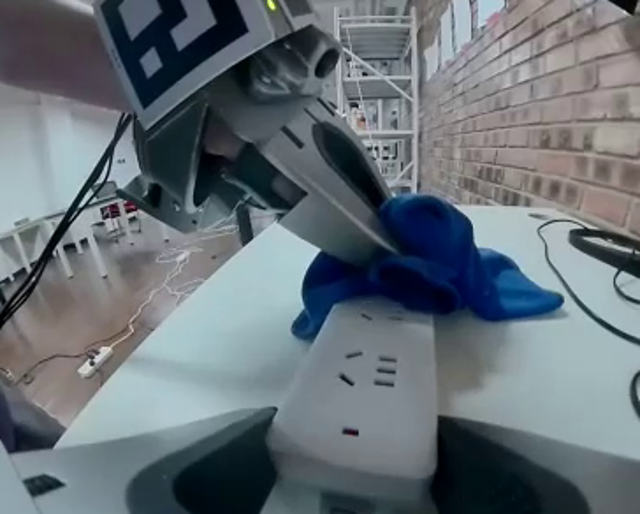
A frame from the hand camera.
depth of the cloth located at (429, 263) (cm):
13.3
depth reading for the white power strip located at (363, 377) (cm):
9.3
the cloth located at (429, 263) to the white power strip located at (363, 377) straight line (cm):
7.2
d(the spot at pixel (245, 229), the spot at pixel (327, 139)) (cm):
220.4
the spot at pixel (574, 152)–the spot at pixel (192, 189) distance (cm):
66.7
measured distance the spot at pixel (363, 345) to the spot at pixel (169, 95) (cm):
11.8
